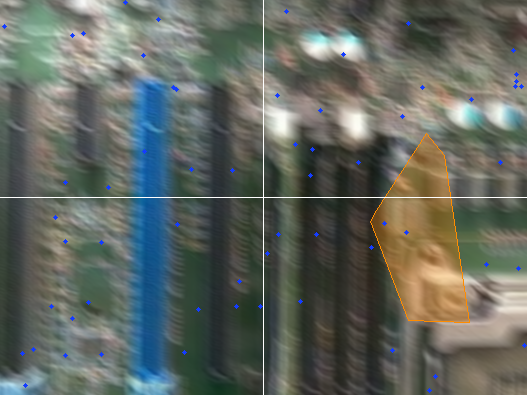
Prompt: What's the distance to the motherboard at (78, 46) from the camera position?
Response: 20.3 cm.

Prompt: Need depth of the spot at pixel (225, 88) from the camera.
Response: 19.6 cm.

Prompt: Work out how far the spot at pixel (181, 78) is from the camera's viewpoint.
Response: 20.4 cm.

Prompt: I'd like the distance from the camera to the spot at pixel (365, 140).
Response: 18.9 cm.

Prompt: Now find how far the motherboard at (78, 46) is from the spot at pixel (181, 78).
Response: 3.4 cm.

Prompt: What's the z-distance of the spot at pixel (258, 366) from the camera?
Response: 19.8 cm.

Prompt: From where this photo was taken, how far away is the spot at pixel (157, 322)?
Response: 19.1 cm.

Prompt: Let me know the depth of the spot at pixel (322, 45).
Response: 19.8 cm.

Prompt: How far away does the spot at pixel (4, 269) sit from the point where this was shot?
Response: 19.4 cm.

